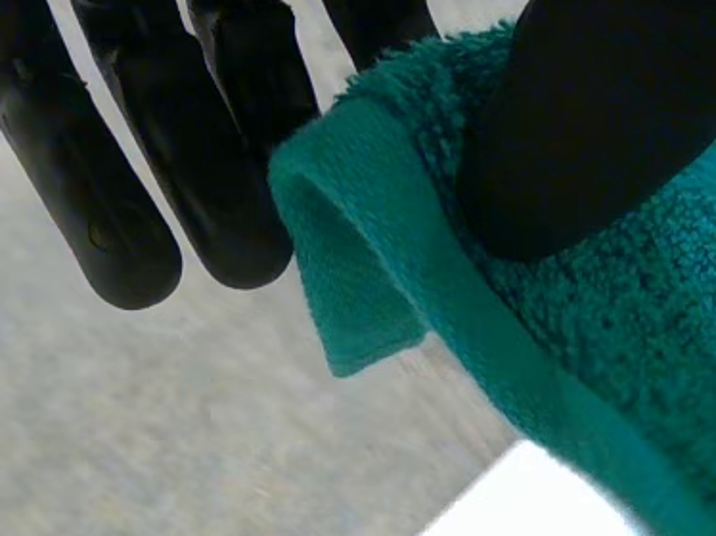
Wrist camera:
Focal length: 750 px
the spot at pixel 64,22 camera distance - 0.601 meters
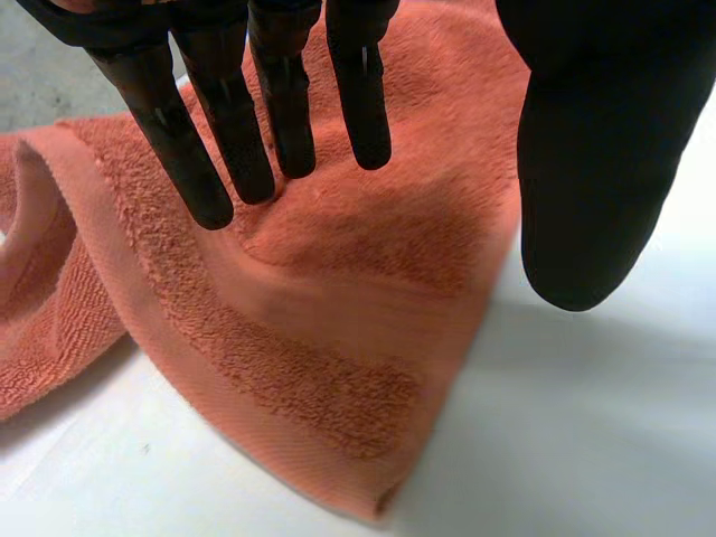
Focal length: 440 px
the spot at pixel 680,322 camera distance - 0.192 meters
